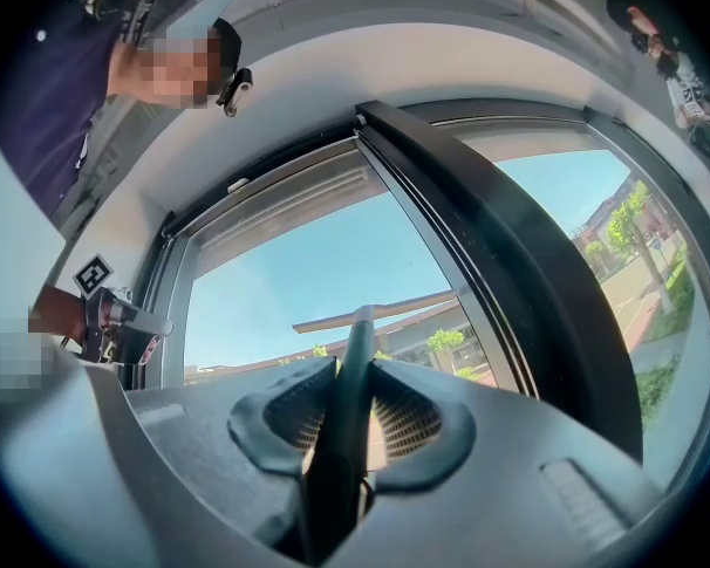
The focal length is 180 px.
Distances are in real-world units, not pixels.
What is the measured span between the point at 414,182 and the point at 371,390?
0.284 m

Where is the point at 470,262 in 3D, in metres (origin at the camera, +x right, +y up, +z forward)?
(0.134, 0.023, 0.185)

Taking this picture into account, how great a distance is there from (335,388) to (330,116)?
0.683m

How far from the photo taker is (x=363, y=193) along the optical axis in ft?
1.362

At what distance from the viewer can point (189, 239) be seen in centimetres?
54.9

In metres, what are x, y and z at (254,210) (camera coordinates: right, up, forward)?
(-0.344, 0.251, 0.532)

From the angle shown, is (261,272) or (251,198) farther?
(251,198)

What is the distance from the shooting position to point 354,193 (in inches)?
16.80

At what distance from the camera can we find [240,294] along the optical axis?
0.419m

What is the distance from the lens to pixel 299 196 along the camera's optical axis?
1.633 feet

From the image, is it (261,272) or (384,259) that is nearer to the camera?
(384,259)

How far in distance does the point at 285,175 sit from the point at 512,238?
610 mm

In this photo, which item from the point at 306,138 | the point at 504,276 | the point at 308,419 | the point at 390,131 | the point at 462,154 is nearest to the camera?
the point at 308,419

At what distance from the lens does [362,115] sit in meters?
0.384

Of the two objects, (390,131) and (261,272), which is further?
(261,272)

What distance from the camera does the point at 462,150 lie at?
0.210m

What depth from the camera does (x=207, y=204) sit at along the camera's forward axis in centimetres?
43.8

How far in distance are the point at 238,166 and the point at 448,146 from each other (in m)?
0.643

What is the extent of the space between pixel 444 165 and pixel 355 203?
244 millimetres

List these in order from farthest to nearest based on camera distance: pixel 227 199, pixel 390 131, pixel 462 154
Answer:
pixel 227 199, pixel 390 131, pixel 462 154

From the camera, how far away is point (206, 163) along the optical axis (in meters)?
0.424

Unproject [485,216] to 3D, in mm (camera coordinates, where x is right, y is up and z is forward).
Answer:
(151, 77, 170)
